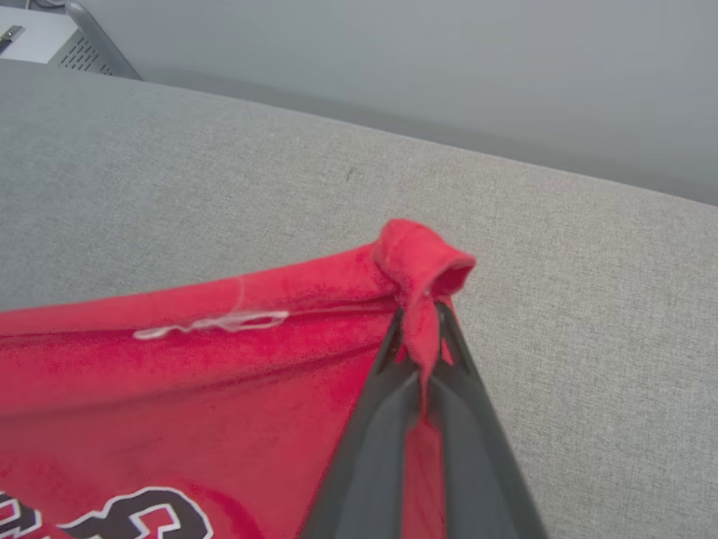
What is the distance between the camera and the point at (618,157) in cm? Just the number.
44.6
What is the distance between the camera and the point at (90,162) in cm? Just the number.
36.1
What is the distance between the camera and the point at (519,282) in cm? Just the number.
26.4
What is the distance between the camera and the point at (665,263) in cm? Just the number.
25.9
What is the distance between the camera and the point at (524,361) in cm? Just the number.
24.0
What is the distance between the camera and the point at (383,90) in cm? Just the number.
52.6
